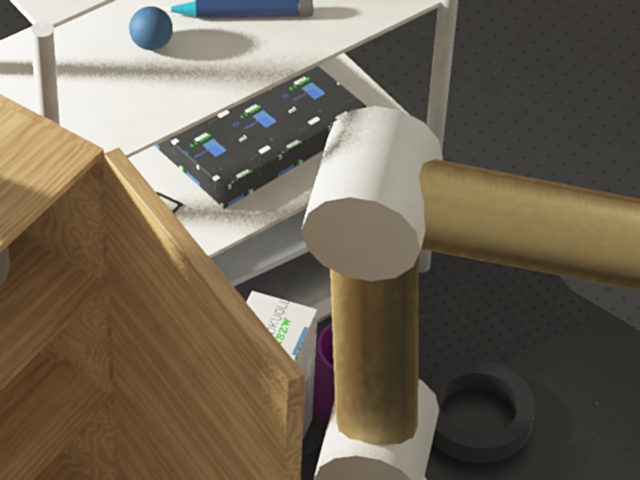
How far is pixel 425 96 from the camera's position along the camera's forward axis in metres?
3.756

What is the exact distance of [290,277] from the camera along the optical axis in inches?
90.16

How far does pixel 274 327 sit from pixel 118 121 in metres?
0.256

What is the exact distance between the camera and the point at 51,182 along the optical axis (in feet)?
5.472

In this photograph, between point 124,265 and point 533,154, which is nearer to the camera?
point 124,265

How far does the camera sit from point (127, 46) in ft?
6.758

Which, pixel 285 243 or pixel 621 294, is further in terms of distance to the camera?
pixel 621 294

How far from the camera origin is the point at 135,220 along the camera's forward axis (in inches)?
66.38

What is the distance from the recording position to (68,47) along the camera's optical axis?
2.056 m

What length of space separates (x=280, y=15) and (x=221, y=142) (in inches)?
6.68

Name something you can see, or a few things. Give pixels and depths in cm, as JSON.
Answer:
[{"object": "box", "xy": [261, 136], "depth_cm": 220.6}]

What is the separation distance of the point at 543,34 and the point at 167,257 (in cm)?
229.0

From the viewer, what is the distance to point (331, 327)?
7.271 ft

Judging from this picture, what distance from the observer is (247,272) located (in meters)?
2.369

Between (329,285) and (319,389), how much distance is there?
15.3 cm

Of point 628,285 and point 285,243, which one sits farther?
point 285,243

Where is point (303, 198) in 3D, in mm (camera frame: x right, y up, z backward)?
(-16, 40, -2194)

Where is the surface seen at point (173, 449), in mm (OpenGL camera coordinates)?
(-116, -166, -1824)
